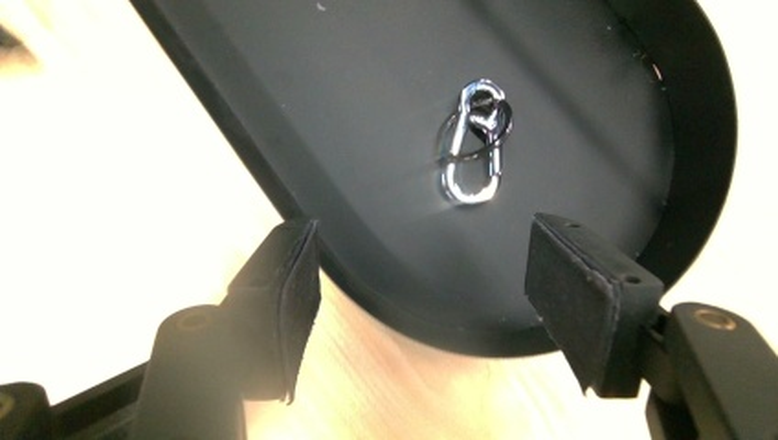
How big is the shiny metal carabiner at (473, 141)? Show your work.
Actual span ~ 5.1 cm
Edge pixels: (460, 201), (487, 79)
Apparent span = sqrt((487 - 460)**2 + (201 - 79)**2) = 125 px
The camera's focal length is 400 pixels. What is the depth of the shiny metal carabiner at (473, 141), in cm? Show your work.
Distance from the camera = focal length * actual span / apparent span = 400 * 5.1 / 125 = 16.3 cm
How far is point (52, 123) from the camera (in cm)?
17.2
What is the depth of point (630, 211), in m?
0.158
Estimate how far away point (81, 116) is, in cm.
17.1
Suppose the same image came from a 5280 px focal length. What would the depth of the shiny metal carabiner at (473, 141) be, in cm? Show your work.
Distance from the camera = focal length * actual span / apparent span = 5280 * 5.1 / 125 = 215.4 cm
